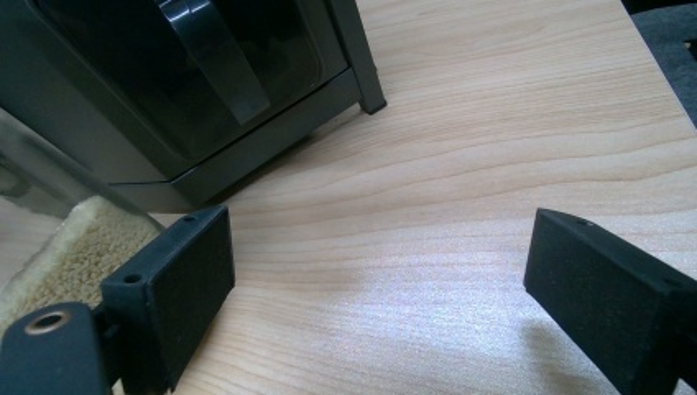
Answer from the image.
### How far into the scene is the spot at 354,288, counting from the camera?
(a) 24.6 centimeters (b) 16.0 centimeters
(b)

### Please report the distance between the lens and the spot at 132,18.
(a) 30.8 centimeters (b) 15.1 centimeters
(b)

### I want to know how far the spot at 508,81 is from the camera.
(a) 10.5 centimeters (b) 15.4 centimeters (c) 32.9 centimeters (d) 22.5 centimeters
(d)

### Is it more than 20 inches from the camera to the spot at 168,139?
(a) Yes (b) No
(b)

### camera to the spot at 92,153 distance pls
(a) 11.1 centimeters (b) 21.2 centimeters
(b)

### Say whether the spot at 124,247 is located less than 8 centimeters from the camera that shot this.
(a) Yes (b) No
(b)

